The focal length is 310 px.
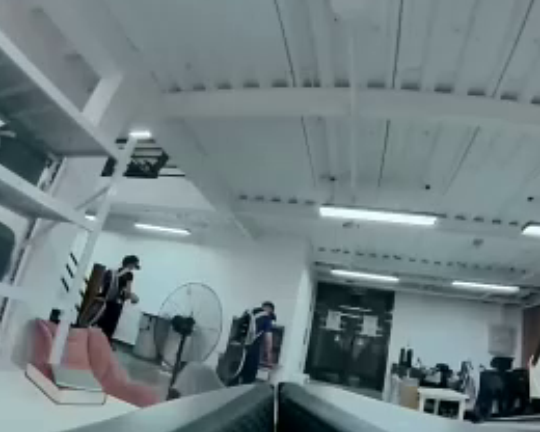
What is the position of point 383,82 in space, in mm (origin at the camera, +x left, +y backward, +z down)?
(-859, -2244, -1034)

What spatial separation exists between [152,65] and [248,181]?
202.8 centimetres

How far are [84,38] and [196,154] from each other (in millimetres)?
1824

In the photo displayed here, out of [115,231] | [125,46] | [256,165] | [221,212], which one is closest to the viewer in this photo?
[125,46]

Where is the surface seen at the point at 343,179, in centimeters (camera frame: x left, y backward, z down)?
(-86.6, -364.4, -43.3)

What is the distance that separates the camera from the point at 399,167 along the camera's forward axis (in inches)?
124.21

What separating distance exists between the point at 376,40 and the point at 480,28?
0.682 m

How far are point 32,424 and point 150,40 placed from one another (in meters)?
2.596

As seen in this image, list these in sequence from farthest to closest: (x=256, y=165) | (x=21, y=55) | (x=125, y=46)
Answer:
(x=256, y=165)
(x=125, y=46)
(x=21, y=55)

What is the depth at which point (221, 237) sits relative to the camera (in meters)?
5.644

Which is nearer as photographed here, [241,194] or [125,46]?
[125,46]

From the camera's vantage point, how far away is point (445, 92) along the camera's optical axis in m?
2.151

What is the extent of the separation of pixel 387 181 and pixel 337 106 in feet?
4.794

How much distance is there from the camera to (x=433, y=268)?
17.408 ft

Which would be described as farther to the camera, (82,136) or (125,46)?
(125,46)

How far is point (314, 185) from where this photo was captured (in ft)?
12.954

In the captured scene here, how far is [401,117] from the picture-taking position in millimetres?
2225

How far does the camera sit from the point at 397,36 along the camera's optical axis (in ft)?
6.074

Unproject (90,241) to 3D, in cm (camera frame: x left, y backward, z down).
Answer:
(97.7, -158.6, 13.5)

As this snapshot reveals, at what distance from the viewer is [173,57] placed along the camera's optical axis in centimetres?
242.0

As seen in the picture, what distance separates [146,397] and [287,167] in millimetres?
2753

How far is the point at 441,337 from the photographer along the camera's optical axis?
525.3 cm

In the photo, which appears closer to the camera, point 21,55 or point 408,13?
point 21,55
